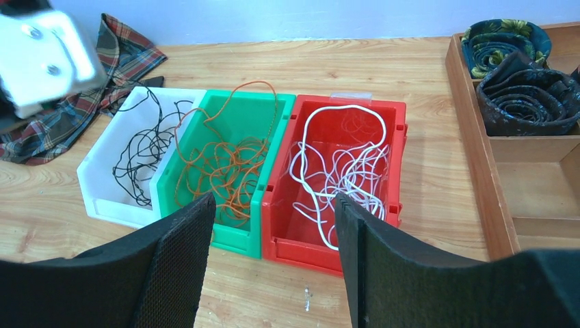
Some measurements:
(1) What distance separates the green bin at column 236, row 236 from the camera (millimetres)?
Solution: 303
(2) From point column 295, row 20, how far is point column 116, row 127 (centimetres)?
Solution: 32.5
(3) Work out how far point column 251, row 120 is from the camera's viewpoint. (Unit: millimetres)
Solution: 386
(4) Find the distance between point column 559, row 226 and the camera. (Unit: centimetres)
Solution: 25.9
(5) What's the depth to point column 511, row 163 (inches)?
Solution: 12.8
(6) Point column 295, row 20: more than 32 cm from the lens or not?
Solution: yep
